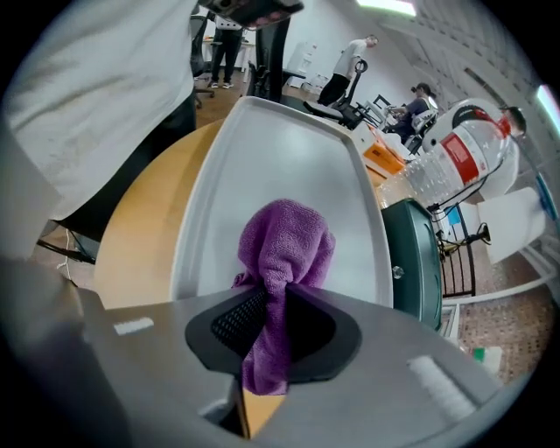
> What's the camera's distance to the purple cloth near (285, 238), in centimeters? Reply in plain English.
The camera is separated from the purple cloth near (285, 238) by 10.0 cm.
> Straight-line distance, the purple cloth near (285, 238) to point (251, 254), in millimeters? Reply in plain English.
Between the purple cloth near (285, 238) and point (251, 254), the distance is 31 mm.
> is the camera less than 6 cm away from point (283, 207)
No
